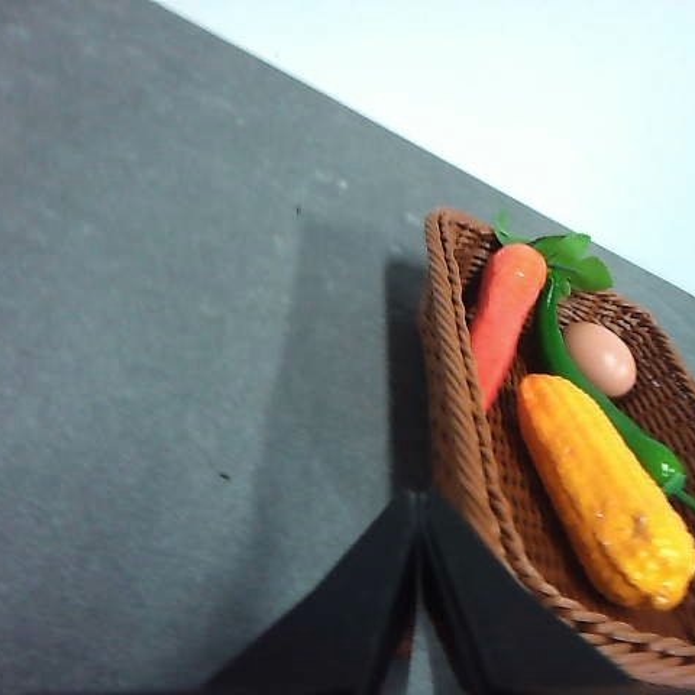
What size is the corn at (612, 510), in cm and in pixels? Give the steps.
True size ≈ 13.5 cm
Opposite edges: (532, 375), (671, 607)
Apparent size = √((671 - 532)² + (607 - 375)²) = 270 px
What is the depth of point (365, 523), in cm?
28.5
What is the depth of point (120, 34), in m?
0.540
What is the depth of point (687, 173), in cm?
77.5
